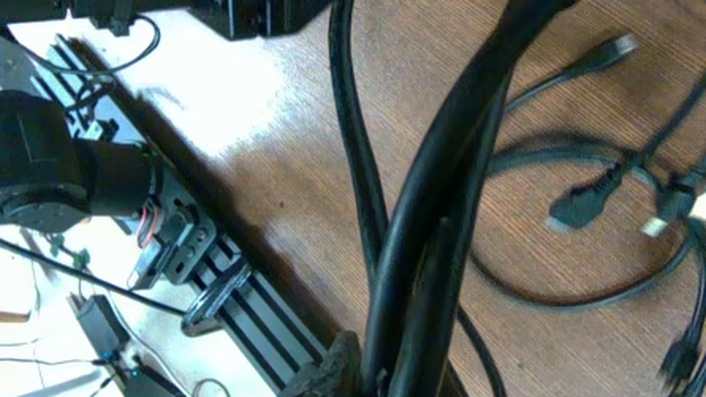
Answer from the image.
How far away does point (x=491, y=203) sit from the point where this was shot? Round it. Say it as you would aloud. fourteen inches
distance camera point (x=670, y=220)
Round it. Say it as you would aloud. twelve inches
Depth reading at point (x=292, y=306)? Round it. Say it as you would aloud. sixteen inches
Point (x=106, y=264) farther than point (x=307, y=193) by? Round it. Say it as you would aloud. four inches
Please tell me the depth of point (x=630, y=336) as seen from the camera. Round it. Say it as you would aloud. twelve inches
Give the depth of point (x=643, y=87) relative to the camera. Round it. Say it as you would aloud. twelve inches
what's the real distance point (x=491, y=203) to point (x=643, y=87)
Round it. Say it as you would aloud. five inches
